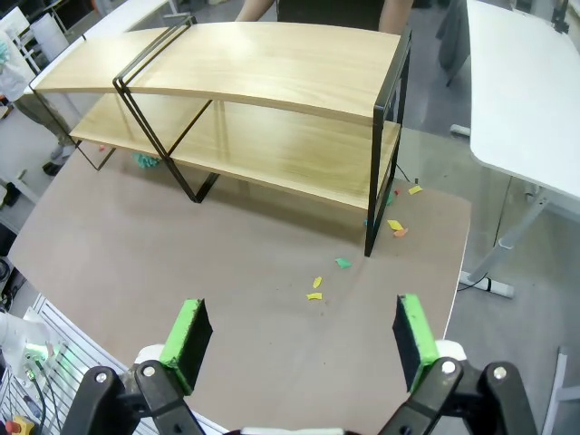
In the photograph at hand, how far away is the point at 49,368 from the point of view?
2.318ft

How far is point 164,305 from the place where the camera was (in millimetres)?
626

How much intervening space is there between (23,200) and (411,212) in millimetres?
2920

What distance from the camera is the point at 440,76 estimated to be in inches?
81.55

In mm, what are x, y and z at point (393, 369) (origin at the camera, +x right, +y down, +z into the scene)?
(176, 248, 503)

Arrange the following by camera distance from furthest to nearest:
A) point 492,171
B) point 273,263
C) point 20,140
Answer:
point 20,140 → point 492,171 → point 273,263

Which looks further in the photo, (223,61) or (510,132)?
(510,132)

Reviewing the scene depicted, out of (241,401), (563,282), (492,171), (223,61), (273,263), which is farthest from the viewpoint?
(492,171)

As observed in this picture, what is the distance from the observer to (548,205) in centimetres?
148.8

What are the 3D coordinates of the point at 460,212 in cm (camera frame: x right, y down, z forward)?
(35.8, -2.4, 62.6)

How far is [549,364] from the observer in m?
1.09

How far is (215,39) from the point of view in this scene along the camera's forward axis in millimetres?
471

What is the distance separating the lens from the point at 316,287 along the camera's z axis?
0.60m

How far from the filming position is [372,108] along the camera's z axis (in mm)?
336

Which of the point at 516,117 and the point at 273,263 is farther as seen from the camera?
the point at 516,117

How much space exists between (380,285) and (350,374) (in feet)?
0.56

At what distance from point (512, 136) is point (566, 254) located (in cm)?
118.2

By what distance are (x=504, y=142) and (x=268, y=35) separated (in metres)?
0.65

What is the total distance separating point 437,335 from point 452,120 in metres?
1.77

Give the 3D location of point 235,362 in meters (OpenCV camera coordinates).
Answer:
(-0.100, 0.250, 0.552)

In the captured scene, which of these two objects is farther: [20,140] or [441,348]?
[20,140]

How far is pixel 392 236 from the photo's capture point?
626mm

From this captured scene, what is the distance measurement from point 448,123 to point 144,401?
215.0 cm
